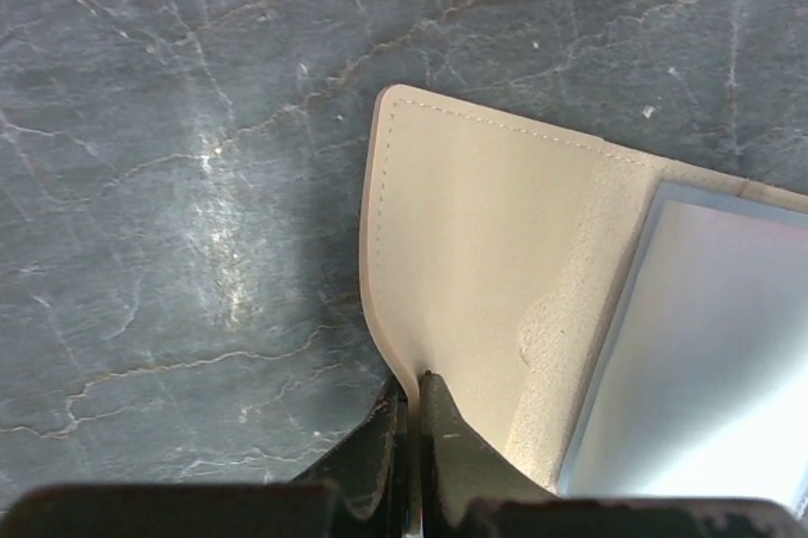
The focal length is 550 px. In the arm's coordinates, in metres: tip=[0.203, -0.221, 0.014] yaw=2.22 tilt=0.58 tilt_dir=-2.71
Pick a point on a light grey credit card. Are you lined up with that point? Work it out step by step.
Light grey credit card: at (727, 387)
Where the gripper would land: (412, 384)
Offset right in the image ≈ 0.090 m
Offset up in the image ≈ -0.002 m
Image right, in the arm's axes = (cos(yaw), sin(yaw)) = (cos(2.22), sin(2.22)) = (-0.605, 0.797)
Image up, in the arm's axes = (-sin(yaw), cos(yaw)) = (-0.797, -0.605)
Move = offset right × image right + offset up × image up = 0.090 × (-0.605, 0.797) + (-0.002) × (-0.797, -0.605) = (-0.053, 0.073) m
Goal = tip + move = (0.203, -0.221) + (-0.053, 0.073) = (0.150, -0.148) m
Distance to move = √((-0.053)² + 0.073²) = 0.090 m
Lined up (within 0.02 m)? 0.090 ≥ 0.02, so no
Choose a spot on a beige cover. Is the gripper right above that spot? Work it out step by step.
Beige cover: at (502, 219)
Where the gripper would land: (412, 384)
Offset right in the image ≈ 0.024 m
Offset up in the image ≈ 0.046 m
Image right, in the arm's axes = (cos(yaw), sin(yaw)) = (cos(2.22), sin(2.22)) = (-0.605, 0.797)
Image up, in the arm's axes = (-sin(yaw), cos(yaw)) = (-0.797, -0.605)
Move = offset right × image right + offset up × image up = 0.024 × (-0.605, 0.797) + 0.046 × (-0.797, -0.605) = (-0.051, -0.009) m
Goal = tip + move = (0.203, -0.221) + (-0.051, -0.009) = (0.152, -0.230) m
Distance to move = √((-0.051)² + (-0.009)²) = 0.052 m
Lined up (within 0.02 m)? 0.052 ≥ 0.02, so no
